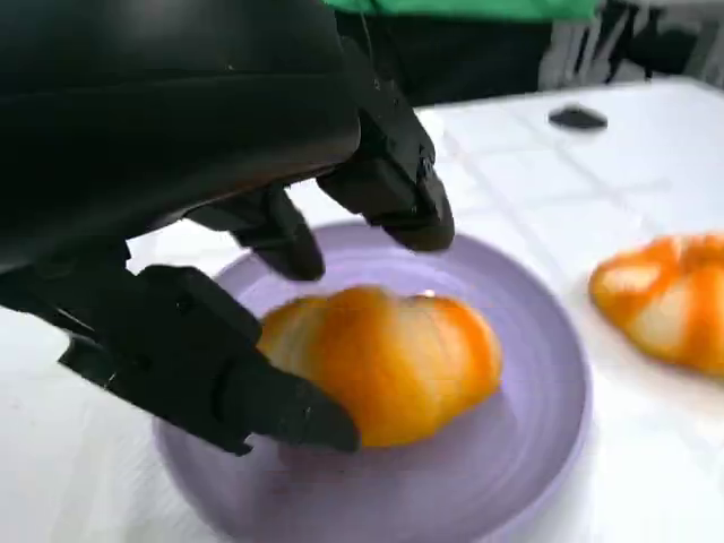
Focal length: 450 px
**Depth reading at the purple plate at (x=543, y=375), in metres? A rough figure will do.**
0.21 m

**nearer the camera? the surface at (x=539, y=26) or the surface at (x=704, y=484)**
the surface at (x=704, y=484)

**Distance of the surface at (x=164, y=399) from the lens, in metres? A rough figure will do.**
0.09 m

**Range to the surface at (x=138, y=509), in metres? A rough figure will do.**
0.18 m

